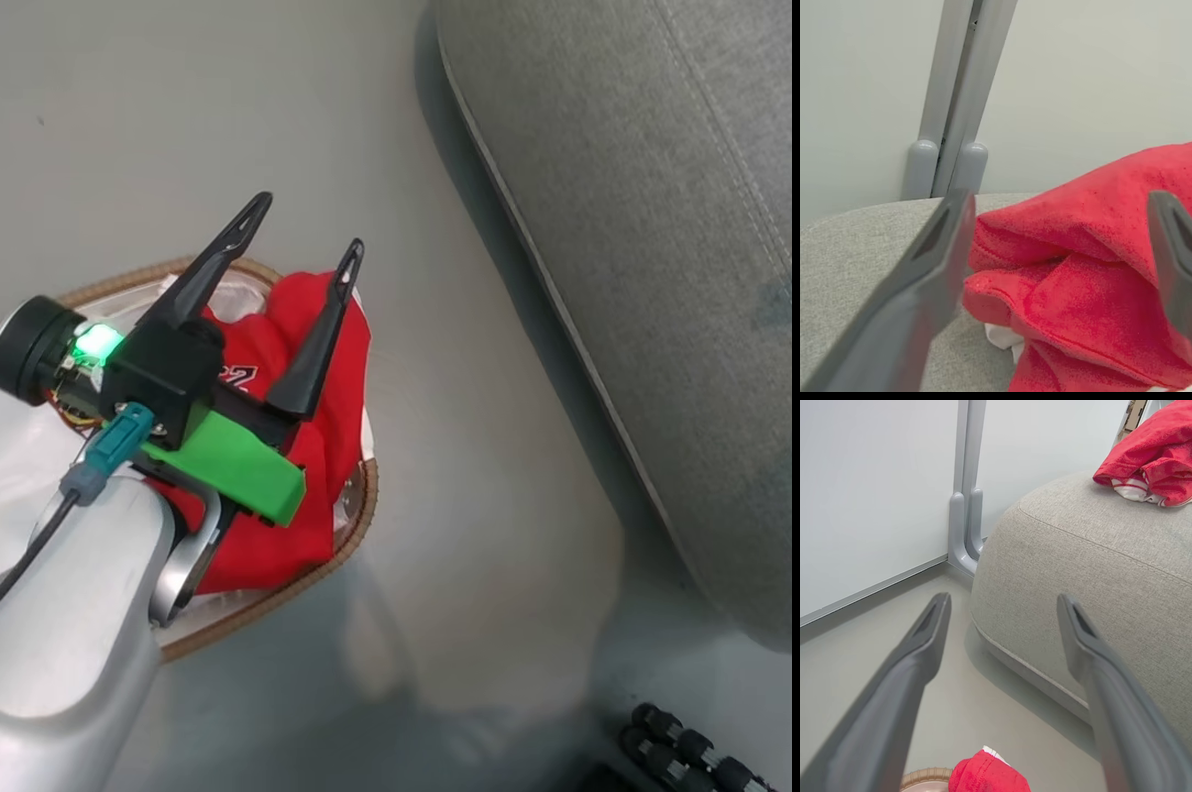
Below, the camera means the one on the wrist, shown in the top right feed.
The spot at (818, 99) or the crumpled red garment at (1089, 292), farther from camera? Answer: the spot at (818, 99)
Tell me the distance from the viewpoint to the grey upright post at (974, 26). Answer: 0.498 m
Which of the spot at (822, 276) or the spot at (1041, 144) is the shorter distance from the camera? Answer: the spot at (822, 276)
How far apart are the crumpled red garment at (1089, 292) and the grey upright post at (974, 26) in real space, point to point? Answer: 0.404 m
